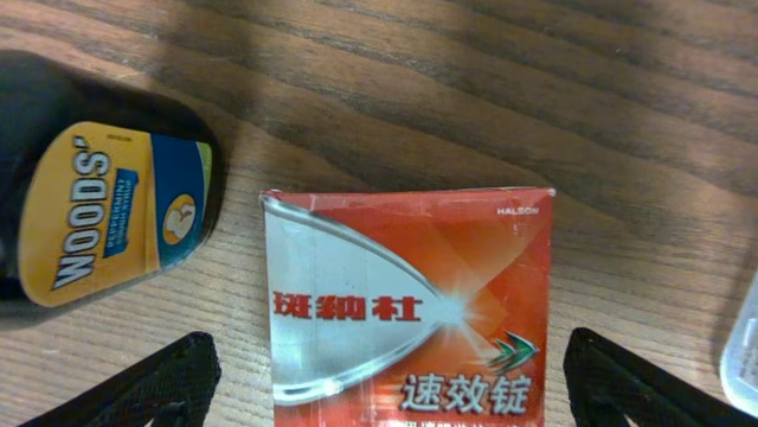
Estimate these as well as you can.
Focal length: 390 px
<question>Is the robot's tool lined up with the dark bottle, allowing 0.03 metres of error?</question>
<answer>No</answer>
